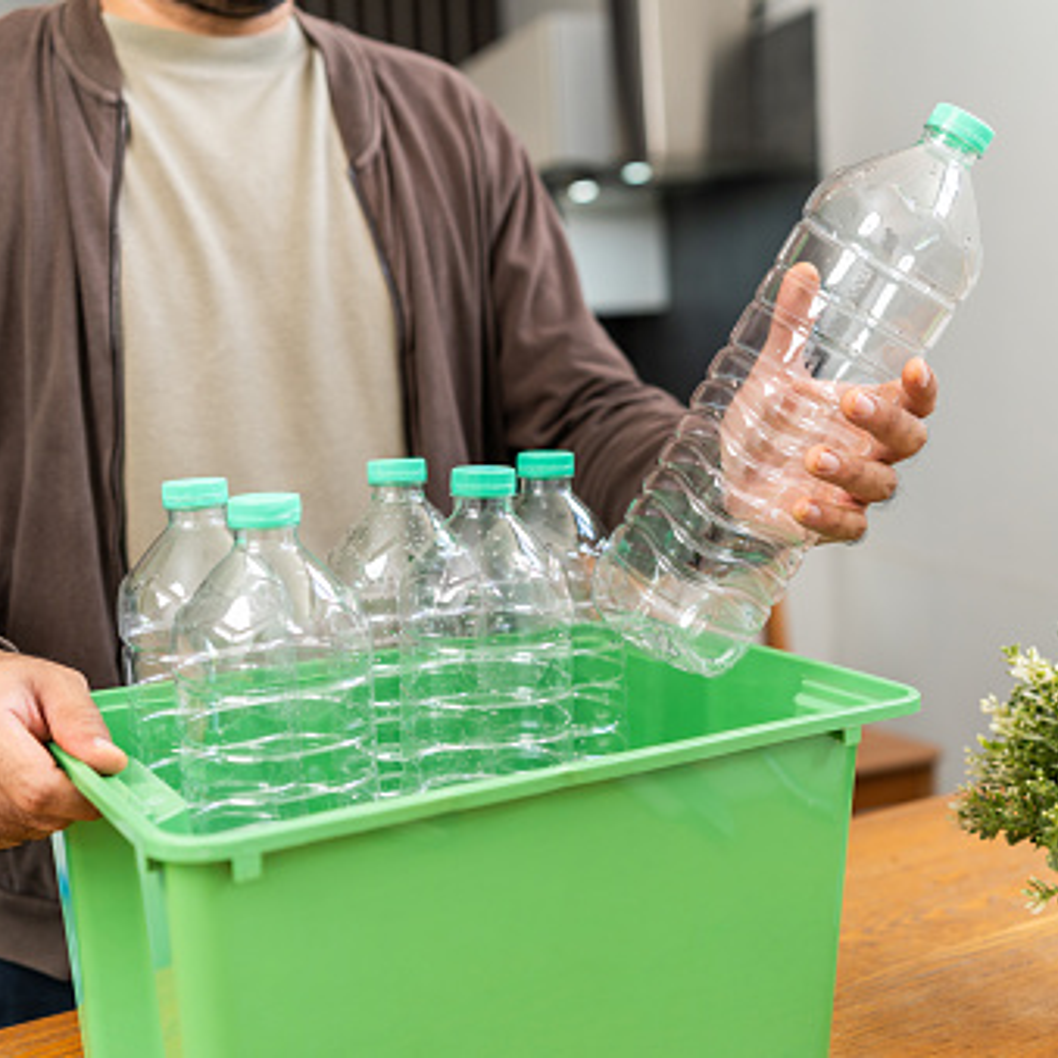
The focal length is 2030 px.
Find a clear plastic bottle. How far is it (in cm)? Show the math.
Position in the image: (791, 397)
Opposite edges: (647, 647), (965, 117)
Apparent size = √((965 - 647)² + (647 - 117)²) = 618 px
Physical size ≈ 33.8 cm
Depth = focal length · physical size / apparent size = 2030 · 33.8 / 618 = 111.0 cm
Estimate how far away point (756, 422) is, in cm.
102.5
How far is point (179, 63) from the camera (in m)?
1.24
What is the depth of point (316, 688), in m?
0.89
